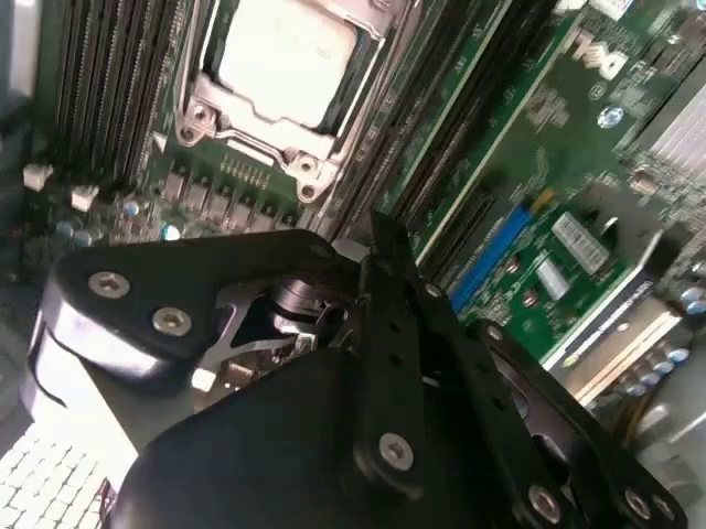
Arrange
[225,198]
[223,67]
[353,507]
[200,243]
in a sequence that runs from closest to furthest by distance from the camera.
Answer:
[353,507] → [200,243] → [223,67] → [225,198]

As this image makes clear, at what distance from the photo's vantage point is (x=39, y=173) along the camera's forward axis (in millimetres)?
180

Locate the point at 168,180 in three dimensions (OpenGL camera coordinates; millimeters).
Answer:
(-79, 35, -189)

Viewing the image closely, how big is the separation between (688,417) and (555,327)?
0.437 feet

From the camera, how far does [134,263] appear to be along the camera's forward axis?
0.269 ft

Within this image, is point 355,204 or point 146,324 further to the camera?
point 355,204

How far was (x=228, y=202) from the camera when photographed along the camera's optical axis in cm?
19.3

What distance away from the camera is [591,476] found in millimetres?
88

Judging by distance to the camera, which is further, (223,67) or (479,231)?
(479,231)

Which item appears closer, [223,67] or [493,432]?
[493,432]

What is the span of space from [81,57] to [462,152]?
157 mm

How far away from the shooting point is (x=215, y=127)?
6.98 inches

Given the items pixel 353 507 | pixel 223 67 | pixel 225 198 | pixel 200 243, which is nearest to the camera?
pixel 353 507

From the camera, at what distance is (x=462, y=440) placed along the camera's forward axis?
82 mm

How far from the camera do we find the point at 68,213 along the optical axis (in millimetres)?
206

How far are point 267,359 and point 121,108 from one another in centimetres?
13.9

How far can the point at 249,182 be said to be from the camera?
0.632 feet

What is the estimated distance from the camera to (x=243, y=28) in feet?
0.515

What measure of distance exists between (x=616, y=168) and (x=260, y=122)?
0.146m

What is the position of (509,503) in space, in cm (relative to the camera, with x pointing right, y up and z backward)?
(2.4, -3.6, -6.5)

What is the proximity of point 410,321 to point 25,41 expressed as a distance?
184 mm

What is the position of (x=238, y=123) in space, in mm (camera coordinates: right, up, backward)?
(-45, 55, -175)

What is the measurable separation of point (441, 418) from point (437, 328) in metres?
0.027
